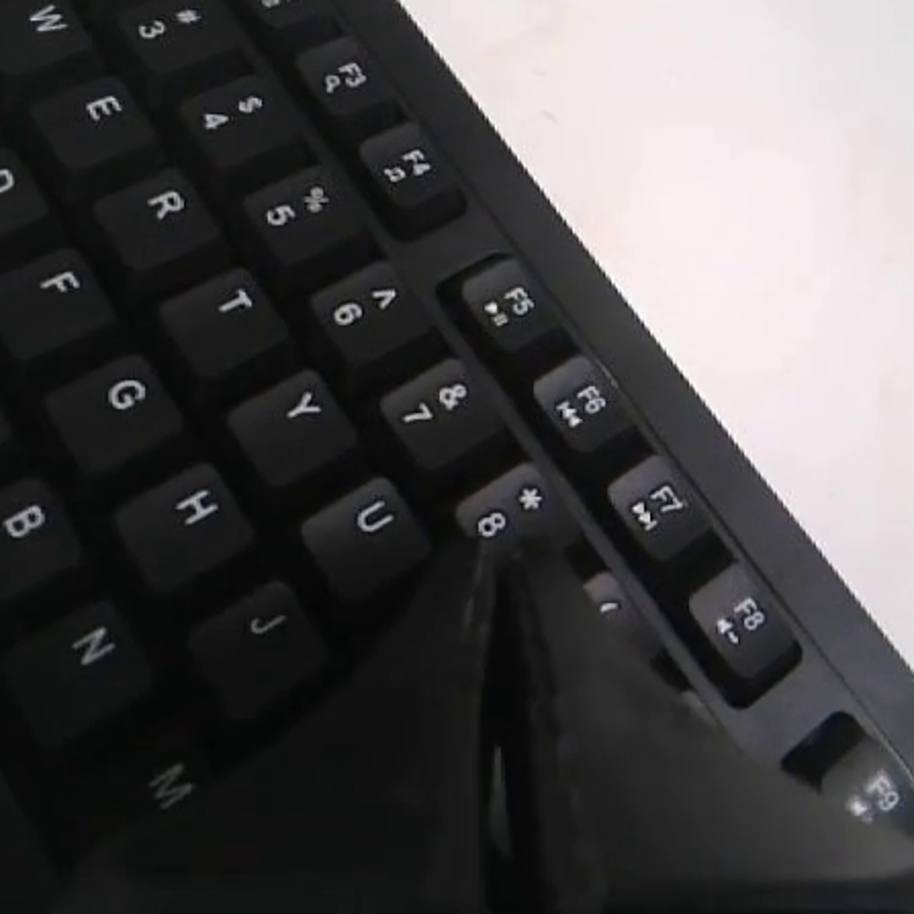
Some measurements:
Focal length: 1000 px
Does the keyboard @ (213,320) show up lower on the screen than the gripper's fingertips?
no
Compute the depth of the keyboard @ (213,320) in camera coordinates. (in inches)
around 6 inches
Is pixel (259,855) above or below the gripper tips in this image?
below
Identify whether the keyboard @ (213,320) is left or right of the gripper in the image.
left
